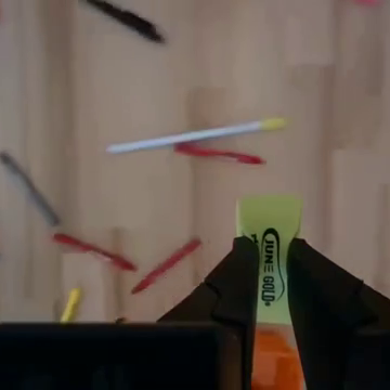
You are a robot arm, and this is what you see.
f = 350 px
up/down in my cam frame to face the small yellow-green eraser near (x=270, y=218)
Up
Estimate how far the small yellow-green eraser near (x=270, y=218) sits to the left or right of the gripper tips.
3 mm left
